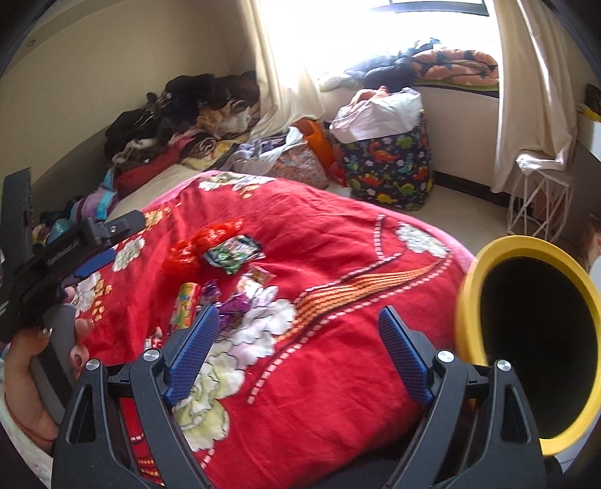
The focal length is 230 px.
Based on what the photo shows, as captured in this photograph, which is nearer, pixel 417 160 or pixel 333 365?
pixel 333 365

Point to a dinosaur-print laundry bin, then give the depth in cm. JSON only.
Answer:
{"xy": [391, 169], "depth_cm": 101.1}

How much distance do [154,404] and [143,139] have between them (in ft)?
5.912

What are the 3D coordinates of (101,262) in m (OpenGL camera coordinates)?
(-0.225, -0.017, -0.191)

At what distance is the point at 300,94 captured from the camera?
1443 millimetres

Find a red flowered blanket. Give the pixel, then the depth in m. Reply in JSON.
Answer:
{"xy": [301, 339], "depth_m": 0.209}

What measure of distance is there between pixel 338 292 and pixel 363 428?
0.466 ft

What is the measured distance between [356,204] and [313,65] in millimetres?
1663

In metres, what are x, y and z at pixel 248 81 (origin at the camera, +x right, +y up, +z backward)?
(-0.417, 1.385, -1.526)

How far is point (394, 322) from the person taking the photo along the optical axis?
9.6 cm

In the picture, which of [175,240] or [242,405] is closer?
[242,405]

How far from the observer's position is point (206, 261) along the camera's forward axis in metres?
0.290

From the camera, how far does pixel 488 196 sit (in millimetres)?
1010

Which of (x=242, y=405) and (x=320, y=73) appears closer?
(x=242, y=405)

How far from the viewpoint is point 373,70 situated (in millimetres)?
1045

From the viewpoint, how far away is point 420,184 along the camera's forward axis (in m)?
1.052

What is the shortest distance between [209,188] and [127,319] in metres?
0.440

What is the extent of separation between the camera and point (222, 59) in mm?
1784

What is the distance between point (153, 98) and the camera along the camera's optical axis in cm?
144.9
